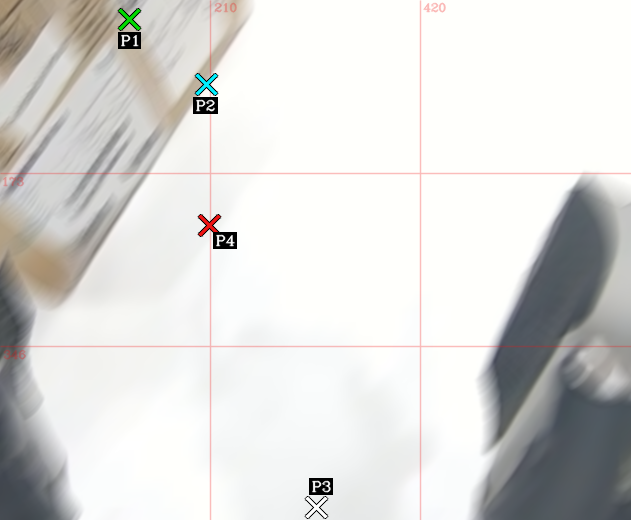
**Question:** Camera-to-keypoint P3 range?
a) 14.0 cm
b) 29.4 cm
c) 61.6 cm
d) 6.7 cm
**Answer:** b

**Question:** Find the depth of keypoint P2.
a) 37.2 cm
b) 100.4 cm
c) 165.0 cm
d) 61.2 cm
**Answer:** a

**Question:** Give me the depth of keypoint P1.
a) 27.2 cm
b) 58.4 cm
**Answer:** a

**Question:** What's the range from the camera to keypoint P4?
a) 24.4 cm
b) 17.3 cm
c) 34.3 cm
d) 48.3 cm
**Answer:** c

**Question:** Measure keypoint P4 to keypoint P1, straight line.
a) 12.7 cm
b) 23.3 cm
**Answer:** a

